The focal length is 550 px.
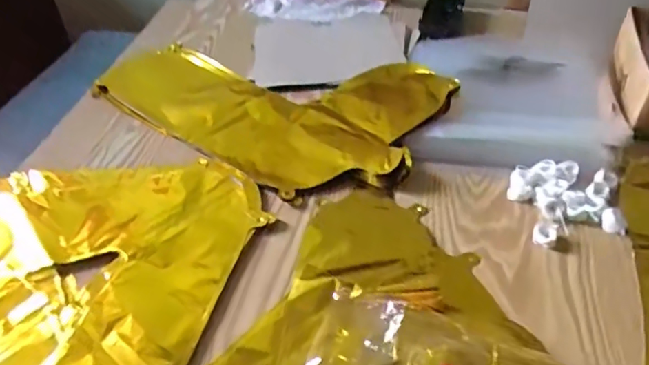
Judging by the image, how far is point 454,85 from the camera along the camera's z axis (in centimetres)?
61.8

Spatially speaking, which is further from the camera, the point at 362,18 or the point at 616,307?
the point at 362,18

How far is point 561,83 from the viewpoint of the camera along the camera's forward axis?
0.65 m

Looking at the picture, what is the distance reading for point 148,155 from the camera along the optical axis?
0.60 meters

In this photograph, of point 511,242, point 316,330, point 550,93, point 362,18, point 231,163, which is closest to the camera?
point 316,330

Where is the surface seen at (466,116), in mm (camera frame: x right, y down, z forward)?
(159, -74, 615)

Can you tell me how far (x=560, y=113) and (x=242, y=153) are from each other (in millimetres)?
358

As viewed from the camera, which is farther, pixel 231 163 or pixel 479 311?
pixel 231 163

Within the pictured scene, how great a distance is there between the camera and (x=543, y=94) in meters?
0.64

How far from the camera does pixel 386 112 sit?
60.8cm

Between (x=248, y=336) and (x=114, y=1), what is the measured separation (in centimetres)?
91.1

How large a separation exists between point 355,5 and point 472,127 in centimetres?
35.0

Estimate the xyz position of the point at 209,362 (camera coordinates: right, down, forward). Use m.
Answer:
(-0.085, 0.133, 0.406)

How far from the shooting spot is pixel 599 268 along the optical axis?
46.5cm

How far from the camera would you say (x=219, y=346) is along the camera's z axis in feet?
1.37

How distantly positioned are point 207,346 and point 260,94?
35.2 centimetres

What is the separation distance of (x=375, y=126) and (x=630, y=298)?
0.950ft

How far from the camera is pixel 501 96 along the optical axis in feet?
2.10

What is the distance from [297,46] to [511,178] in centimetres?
37.1

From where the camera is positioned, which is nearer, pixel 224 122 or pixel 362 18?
pixel 224 122

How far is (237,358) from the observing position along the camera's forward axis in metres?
0.41

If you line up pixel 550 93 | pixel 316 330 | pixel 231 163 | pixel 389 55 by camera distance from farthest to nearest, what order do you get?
pixel 389 55 → pixel 550 93 → pixel 231 163 → pixel 316 330

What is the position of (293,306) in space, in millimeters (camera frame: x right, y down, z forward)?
(-25, 100, 443)
